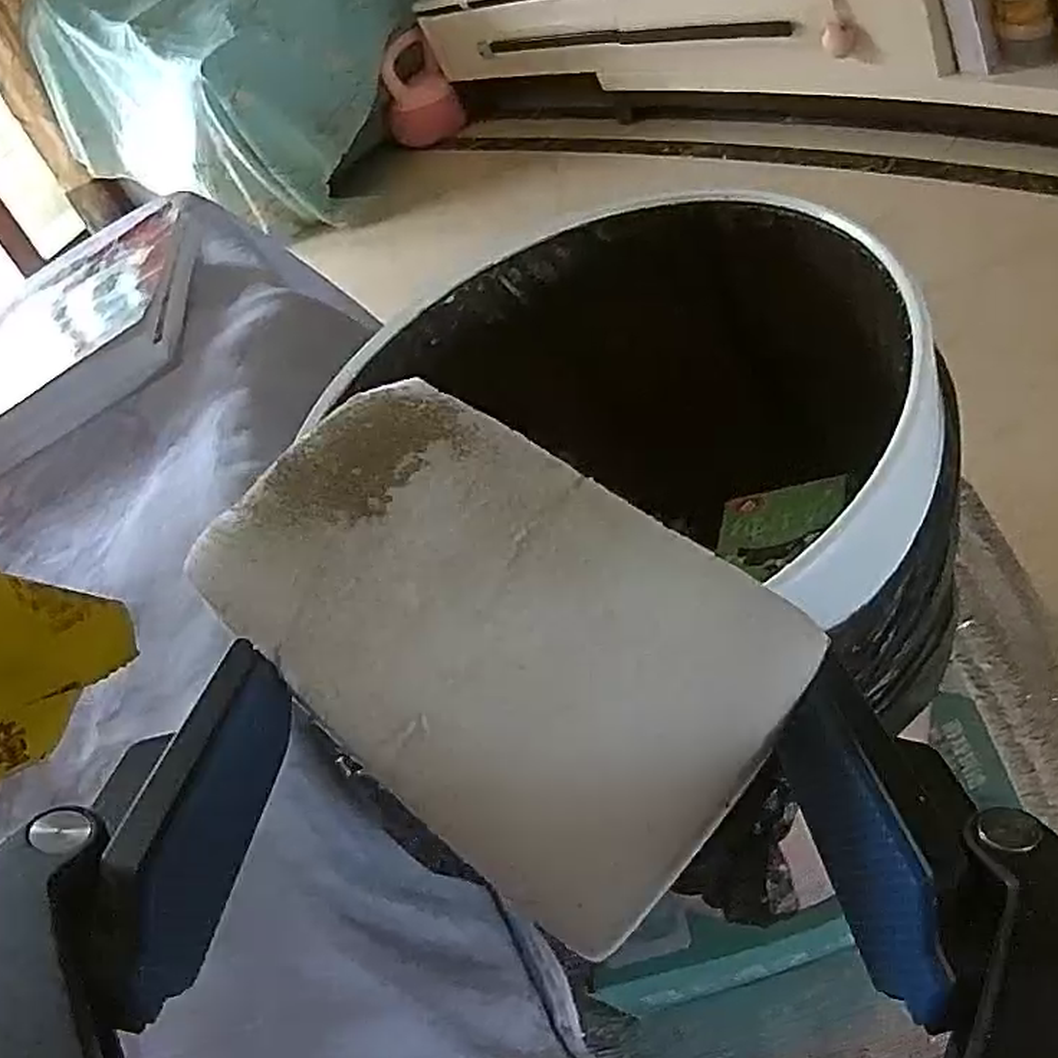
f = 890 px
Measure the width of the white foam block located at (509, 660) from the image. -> 4.2 centimetres
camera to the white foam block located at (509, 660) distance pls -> 9.0 centimetres
